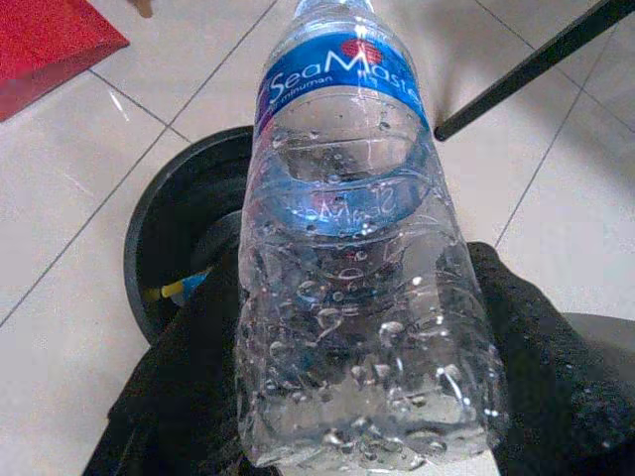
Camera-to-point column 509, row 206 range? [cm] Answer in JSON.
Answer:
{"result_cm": 69.1}
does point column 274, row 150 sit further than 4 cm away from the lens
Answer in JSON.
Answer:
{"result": true}
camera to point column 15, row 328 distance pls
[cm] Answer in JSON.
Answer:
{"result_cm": 50.0}
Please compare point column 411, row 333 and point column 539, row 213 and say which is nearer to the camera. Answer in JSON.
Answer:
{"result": "point column 411, row 333"}
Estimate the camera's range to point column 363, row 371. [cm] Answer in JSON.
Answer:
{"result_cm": 6.4}
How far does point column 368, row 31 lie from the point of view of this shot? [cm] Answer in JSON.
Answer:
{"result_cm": 11.5}
